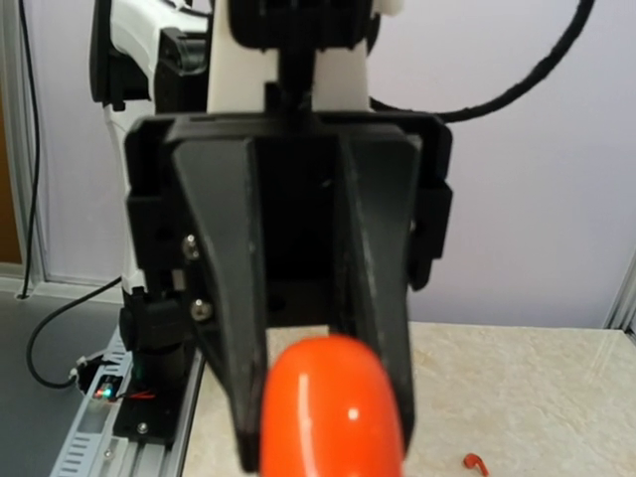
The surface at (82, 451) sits 0.49 meters from the camera.
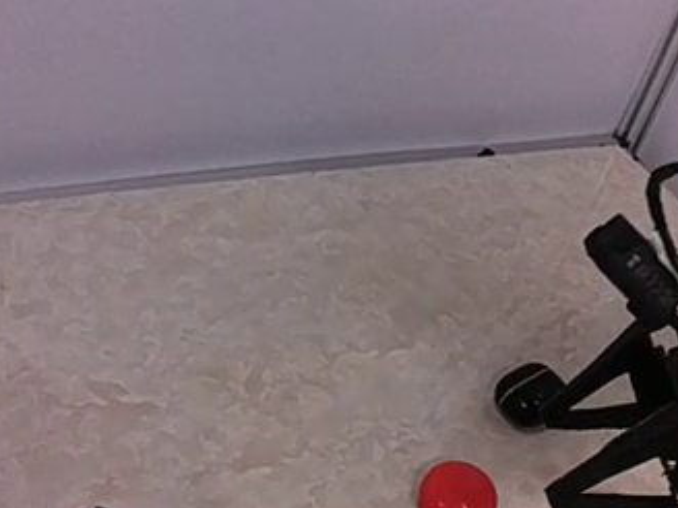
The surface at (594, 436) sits 0.50 meters from the camera.
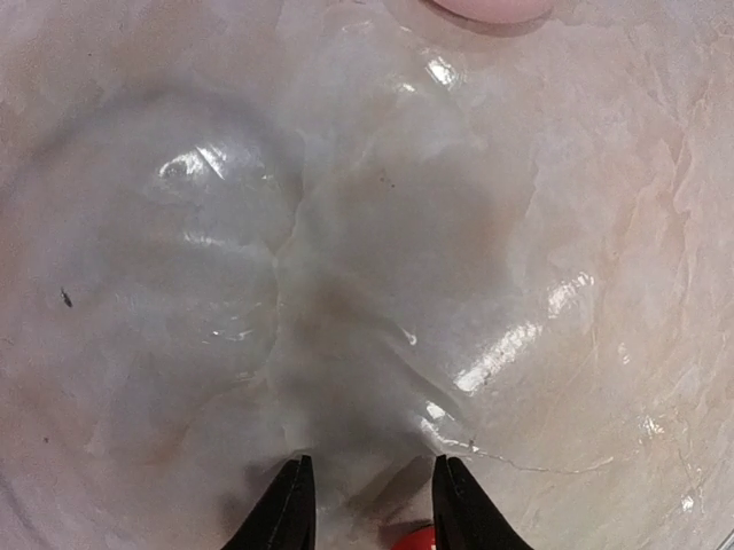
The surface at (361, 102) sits 0.09 meters from the camera.
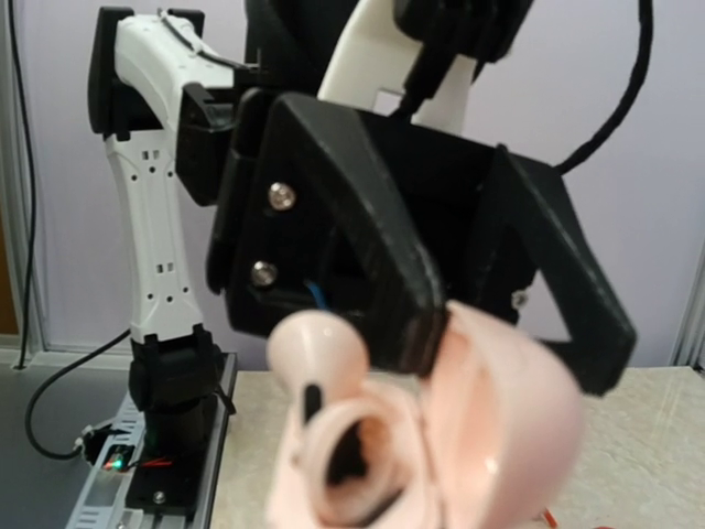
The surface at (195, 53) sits 0.37 meters from the camera.
